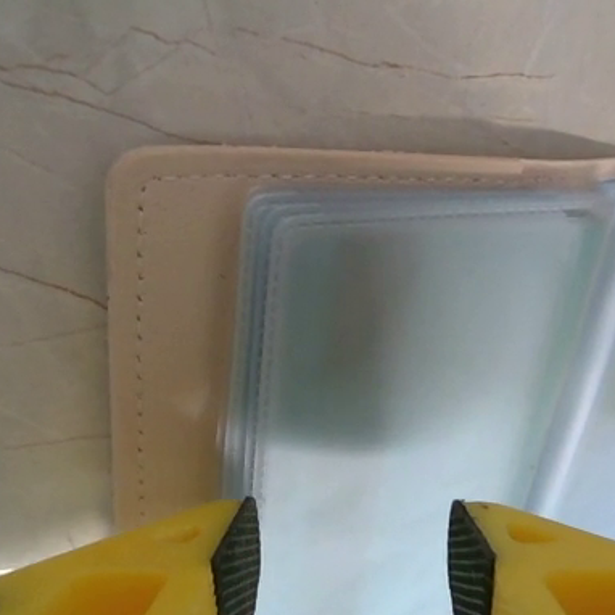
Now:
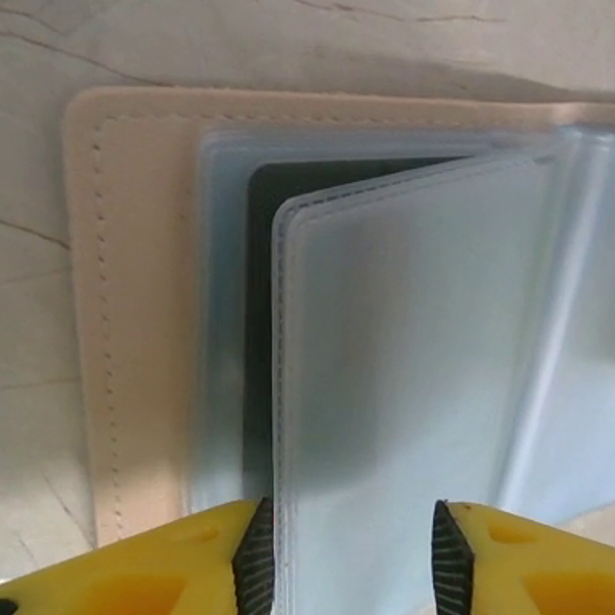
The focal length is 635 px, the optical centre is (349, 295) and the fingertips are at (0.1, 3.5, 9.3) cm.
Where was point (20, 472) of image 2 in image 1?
[42, 531]
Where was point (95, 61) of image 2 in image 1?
[141, 121]
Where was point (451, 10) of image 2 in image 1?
[498, 67]
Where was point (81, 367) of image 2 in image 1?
[111, 423]
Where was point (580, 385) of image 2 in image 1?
[612, 439]
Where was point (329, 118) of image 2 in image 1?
[374, 176]
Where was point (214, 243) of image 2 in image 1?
[254, 303]
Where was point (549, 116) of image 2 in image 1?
[593, 173]
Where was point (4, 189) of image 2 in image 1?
[42, 249]
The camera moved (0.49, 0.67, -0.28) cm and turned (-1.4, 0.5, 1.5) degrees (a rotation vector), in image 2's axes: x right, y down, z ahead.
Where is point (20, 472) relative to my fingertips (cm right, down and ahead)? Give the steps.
In image 1: (42, 531)
Lens distortion: small
Without the rotation = (42, 531) rotated by (1.4, -0.5, -1.5) degrees = (44, 522)
Shift in y = 522 − 472 = 50 px
Pixels from centre = 522 − 295 = 227 px
Depth = (focal length × move down − pixels from centre × move ahead) ÷ shift = (635 × 0.67 − 227 × (-0.28)) ÷ 50 = (425.45 − (-63.56)) ÷ 50 = 489.01 ÷ 50 = 9.8 cm
Right of the camera = (x − centre x) × depth ÷ focal length = (20 − 349) × 9.8 ÷ 635 = -5.1 cm
Down from the camera = (y − centre y) × depth ÷ focal length = (472 − 295) × 9.8 ÷ 635 = 2.7 cm
From the fingertips = (right, down, depth) − fingertips = (-5.1, 2.7, 9.8) − (0.1, 3.5, 9.3) = (-5.2, -0.8, 0.5) cm
Would closing now pinch that exact spot? no
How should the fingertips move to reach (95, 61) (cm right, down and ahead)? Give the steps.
In image 1: (141, 121)
Lens distortion: small
Without the rotation = (141, 121) rotated by (1.4, -0.5, -1.5) degrees = (129, 109)
Shift in y = 109 − 61 = 48 px
Pixels from centre = 109 − 295 = -186 px
Depth = (focal length × move down − pixels from centre × move ahead) ÷ shift = (635 × 0.67 − (-186) × (-0.28)) ÷ 48 = (425.45 − 52.08) ÷ 48 = 373.37 ÷ 48 = 7.8 cm
Right of the camera = (x − centre x) × depth ÷ focal length = (95 − 349) × 7.8 ÷ 635 = -3.1 cm
Down from the camera = (y − centre y) × depth ÷ focal length = (61 − 295) × 7.8 ÷ 635 = -2.9 cm
From the fingertips = (right, down, depth) − fingertips = (-3.1, -2.9, 7.8) − (0.1, 3.5, 9.3) = (-3.2, -6.4, -1.5) cm
Would closing now pinch that exact spot? no
